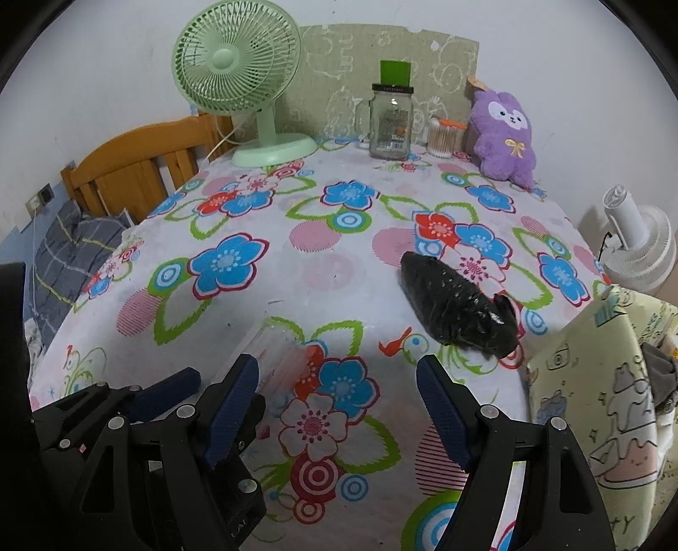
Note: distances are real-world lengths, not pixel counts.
For the log: distance between pixel (x=125, y=210) and pixel (x=243, y=198)?
about 0.745 meters
For the log: distance between pixel (x=446, y=351) and pixel (x=389, y=485)?
about 0.100 meters
For the log: distance between pixel (x=149, y=391) and pixel (x=261, y=215)?
about 0.237 meters
How far is pixel (x=149, y=391) from where the picture was taken?
about 0.111 meters
